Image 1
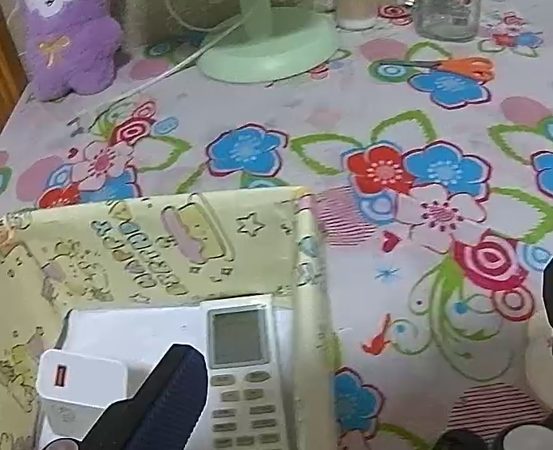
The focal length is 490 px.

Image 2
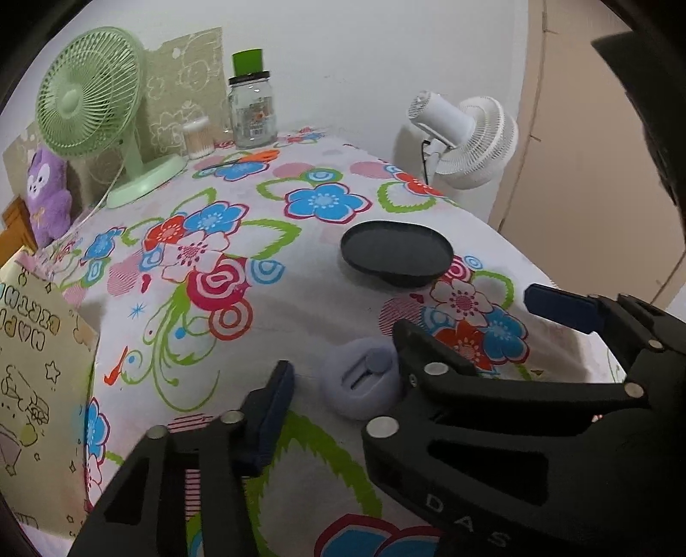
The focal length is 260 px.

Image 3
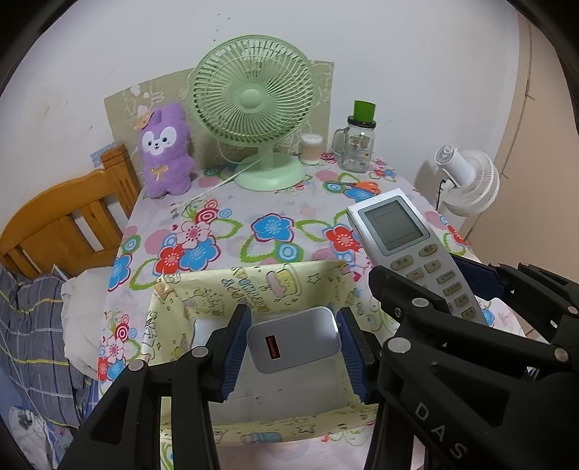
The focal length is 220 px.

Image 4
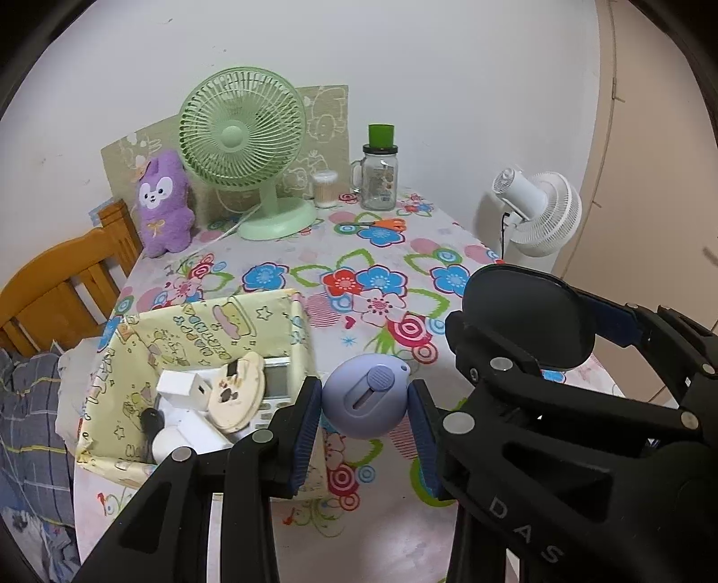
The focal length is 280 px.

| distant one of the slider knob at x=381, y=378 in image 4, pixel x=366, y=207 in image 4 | pixel x=366, y=207 in image 4 |
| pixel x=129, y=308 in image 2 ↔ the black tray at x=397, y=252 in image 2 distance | 20.4 cm |
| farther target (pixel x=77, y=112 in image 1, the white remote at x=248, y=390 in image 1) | pixel x=77, y=112 in image 1 |
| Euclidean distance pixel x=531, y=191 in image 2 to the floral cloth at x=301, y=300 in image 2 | 114.5 cm |
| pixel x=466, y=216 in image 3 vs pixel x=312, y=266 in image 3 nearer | pixel x=312, y=266 in image 3 |
